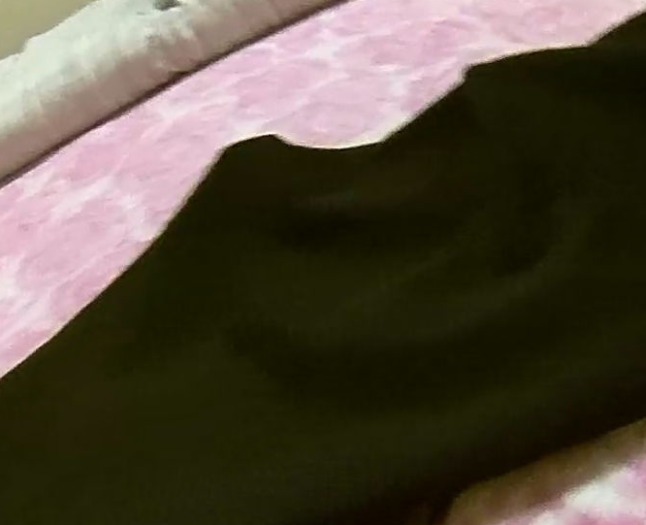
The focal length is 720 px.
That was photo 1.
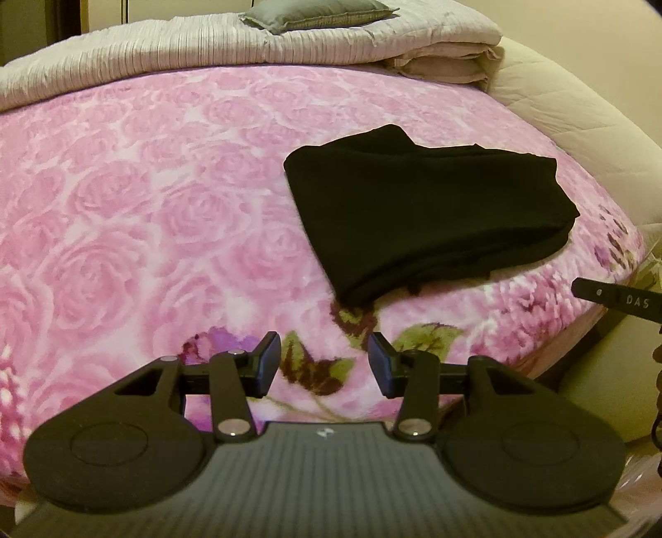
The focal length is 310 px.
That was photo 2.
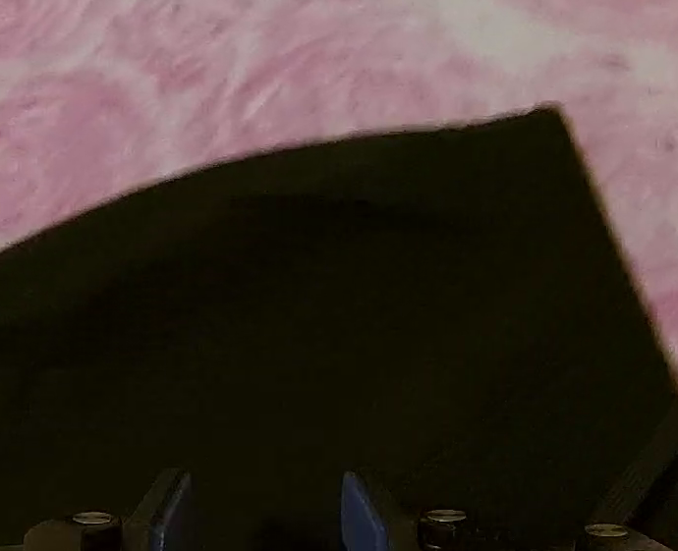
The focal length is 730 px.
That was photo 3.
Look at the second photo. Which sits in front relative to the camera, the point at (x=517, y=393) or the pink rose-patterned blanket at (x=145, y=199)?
the point at (x=517, y=393)

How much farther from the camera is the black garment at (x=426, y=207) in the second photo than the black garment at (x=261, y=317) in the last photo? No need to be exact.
3 inches

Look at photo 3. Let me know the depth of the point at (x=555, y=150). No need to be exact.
9 inches

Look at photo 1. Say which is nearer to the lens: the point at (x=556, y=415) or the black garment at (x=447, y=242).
the point at (x=556, y=415)

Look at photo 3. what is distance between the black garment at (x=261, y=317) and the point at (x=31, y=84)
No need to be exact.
7 inches

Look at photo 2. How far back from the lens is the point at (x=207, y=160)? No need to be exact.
14 inches

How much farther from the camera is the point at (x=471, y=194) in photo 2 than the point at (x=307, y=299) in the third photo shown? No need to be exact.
4 inches

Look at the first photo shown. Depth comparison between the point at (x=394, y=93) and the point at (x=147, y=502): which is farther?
the point at (x=394, y=93)

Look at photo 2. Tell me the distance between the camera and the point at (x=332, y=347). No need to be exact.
8 inches

